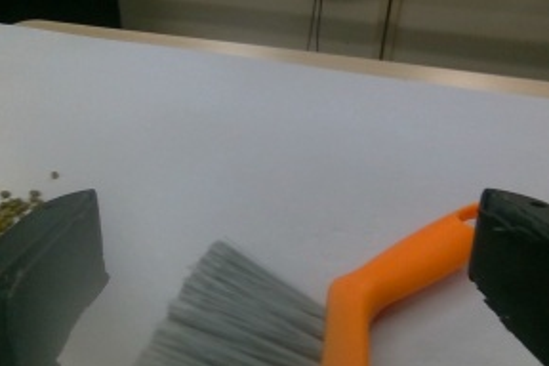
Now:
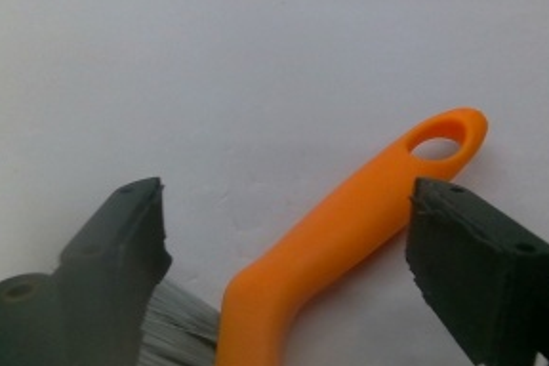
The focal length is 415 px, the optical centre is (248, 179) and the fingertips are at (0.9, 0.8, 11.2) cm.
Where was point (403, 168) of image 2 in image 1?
[456, 230]
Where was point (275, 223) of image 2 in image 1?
[356, 260]
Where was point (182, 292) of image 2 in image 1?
[290, 289]
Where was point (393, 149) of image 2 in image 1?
[449, 218]
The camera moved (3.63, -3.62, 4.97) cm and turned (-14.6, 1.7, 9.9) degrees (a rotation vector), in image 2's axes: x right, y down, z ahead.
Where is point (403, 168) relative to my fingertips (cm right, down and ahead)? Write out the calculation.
Match in image 1: (456, 230)
Lens distortion: small
Without the rotation = (456, 230) rotated by (14.6, -1.7, -9.9) degrees = (440, 89)
Parallax in y = 89 - 168 = -79 px
Pixels from centre = 89 - 179 = -90 px
Depth = (focal length * move down - pixels from centre * move ahead) / parallax = (415 * (-3.62) - (-90) * 4.97) / (-79) = (-1502.3 - (-447.3)) / (-79) = -1055 / (-79) = 13.4 cm
Right of the camera = (x - centre x) * depth / focal length = (403 - 248) * 13.4 / 415 = 5.0 cm
Down from the camera = (y - centre y) * depth / focal length = (168 - 179) * 13.4 / 415 = -0.4 cm
From the fingertips = (right, down, depth) - fingertips = (5.0, -0.4, 13.4) - (0.9, 0.8, 11.2) = (4.1, -1.2, 2.2) cm
Between the fingers? no
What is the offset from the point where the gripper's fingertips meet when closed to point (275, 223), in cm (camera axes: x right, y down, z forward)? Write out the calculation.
Match in image 1: (356, 260)
Lens distortion: small
Without the rotation = (356, 260) rotated by (14.6, -1.7, -9.9) degrees = (345, 135)
Parallax in y = 135 - 223 = -88 px
Pixels from centre = 135 - 179 = -44 px
Depth = (focal length * move down - pixels from centre * move ahead) / parallax = (415 * (-3.62) - (-44) * 4.97) / (-88) = (-1502.3 - (-218.68)) / (-88) = -1283.62 / (-88) = 14.6 cm
Right of the camera = (x - centre x) * depth / focal length = (275 - 248) * 14.6 / 415 = 0.9 cm
Down from the camera = (y - centre y) * depth / focal length = (223 - 179) * 14.6 / 415 = 1.5 cm
From the fingertips = (right, down, depth) - fingertips = (0.9, 1.5, 14.6) - (0.9, 0.8, 11.2) = (0.0, 0.7, 3.4) cm
Between the fingers? no
